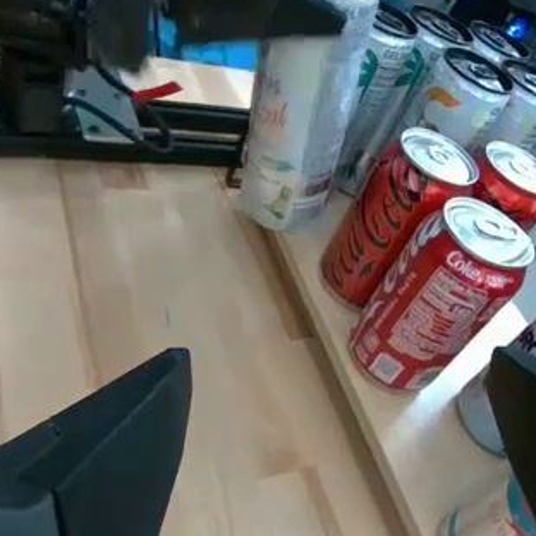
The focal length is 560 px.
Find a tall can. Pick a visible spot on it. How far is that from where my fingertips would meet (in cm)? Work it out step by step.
Where the fingertips would meet: pixel (354, 376), depth: about 10.9 cm
Tall can: pixel (306, 79), depth: about 28.9 cm
Ahead = object depth - fingertip depth = 28.9 - 10.9 = 18.0 cm
Right of the fingertips: about -0.7 cm
Down from the fingertips: about -12.3 cm
Distance = sqrt(ahead^2 + right^2 + down^2) = sqrt(18.0^2 + (-0.7)^2 + (-12.3)^2) = 21.8 cm
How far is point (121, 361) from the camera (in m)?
0.364
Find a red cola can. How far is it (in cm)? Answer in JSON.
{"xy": [454, 277], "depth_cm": 29.7}
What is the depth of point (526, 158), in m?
0.392
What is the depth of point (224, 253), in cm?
46.3
